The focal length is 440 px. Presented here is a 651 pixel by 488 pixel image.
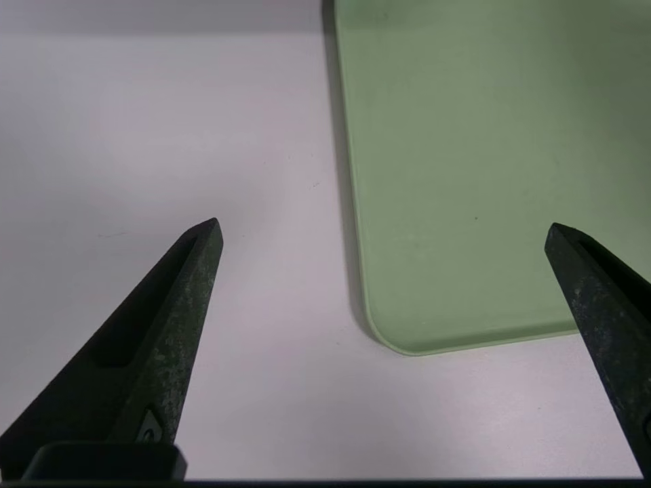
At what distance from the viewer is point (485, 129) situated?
0.310 metres

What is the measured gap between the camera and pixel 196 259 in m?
0.104

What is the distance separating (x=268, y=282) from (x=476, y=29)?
0.239 m

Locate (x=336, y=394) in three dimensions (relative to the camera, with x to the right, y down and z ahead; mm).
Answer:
(7, 96, 279)

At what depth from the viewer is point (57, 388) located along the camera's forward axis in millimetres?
72

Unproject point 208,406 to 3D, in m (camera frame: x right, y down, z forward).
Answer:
(-0.071, 0.099, 0.269)

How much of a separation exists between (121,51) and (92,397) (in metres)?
0.280

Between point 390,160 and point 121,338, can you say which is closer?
point 121,338

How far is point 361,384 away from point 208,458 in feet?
0.338

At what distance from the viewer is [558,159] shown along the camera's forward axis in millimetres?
315

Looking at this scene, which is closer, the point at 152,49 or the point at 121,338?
the point at 121,338

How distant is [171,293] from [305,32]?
0.868ft

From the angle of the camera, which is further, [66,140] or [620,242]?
[620,242]

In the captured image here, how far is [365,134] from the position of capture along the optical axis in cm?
29.9

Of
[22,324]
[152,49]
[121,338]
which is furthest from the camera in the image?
[152,49]

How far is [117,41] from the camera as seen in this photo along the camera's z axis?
0.288 meters

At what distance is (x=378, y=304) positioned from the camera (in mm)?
287

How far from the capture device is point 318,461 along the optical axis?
27.3 cm

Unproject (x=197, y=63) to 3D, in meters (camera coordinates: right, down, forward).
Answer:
(-0.084, -0.119, 0.293)

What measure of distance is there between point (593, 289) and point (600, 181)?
0.270 m

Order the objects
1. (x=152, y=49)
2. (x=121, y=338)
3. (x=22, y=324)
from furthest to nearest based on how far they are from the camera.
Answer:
(x=152, y=49) > (x=22, y=324) > (x=121, y=338)

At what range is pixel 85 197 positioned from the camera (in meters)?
0.275

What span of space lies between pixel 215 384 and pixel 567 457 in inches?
9.64
